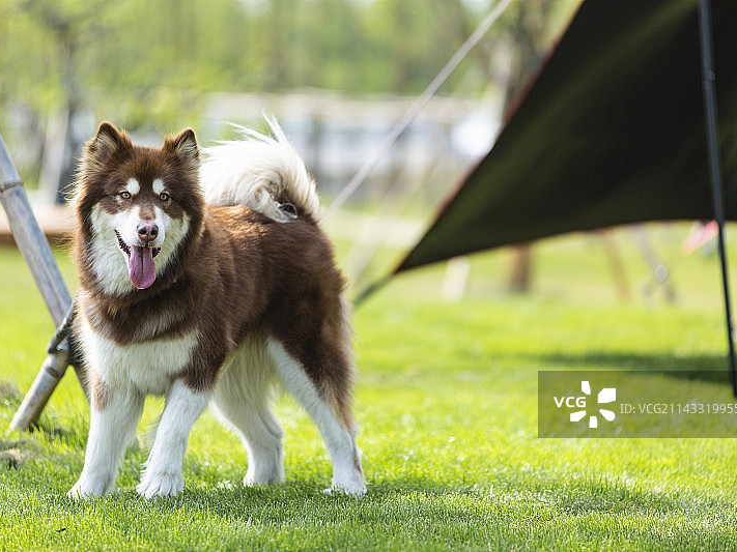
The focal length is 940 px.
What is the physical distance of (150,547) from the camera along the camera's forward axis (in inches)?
130

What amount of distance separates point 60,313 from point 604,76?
4.00 meters

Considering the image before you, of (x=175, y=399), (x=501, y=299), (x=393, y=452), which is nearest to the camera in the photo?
(x=175, y=399)

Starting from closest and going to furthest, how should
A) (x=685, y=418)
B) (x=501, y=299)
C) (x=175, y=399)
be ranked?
(x=175, y=399), (x=685, y=418), (x=501, y=299)

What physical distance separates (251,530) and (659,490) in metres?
1.99

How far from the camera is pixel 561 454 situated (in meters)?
5.11

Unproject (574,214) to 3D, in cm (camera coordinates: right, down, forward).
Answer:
(172, -51, 787)

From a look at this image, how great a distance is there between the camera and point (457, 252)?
7.85m

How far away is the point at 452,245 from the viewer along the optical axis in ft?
25.3

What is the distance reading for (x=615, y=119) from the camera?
6922 millimetres

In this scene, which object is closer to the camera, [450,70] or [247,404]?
[247,404]

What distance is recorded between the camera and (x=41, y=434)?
15.7 feet

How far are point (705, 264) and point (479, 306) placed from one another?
11.7m

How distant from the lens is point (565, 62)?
245 inches

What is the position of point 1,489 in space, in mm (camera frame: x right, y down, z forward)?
(-1561, 909, 3967)

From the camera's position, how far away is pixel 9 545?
10.9ft

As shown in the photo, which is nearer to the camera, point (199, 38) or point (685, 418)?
point (685, 418)

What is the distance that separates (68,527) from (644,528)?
7.25ft

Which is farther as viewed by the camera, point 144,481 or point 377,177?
point 377,177

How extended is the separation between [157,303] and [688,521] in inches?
91.2

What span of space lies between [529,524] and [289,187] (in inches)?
75.5

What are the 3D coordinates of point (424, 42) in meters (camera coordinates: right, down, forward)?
(2.06, -8.57, 34.50)

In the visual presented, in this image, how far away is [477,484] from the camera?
174 inches
